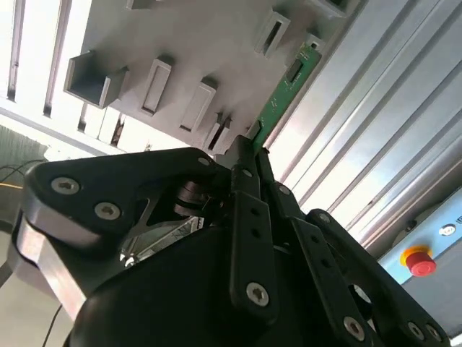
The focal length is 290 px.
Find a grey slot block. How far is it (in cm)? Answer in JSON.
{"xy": [157, 77], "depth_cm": 27.9}
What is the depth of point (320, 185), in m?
0.352
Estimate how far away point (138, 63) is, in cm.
28.1
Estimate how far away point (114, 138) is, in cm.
33.7
